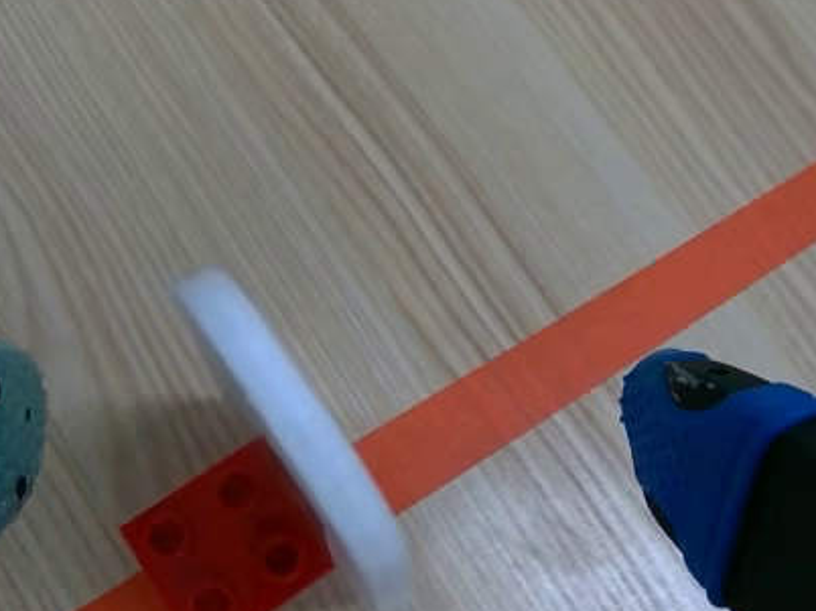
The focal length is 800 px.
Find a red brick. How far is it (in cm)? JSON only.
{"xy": [228, 547], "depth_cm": 16.8}
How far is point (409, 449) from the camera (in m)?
0.20
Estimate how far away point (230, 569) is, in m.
0.17
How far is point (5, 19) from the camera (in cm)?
21.8
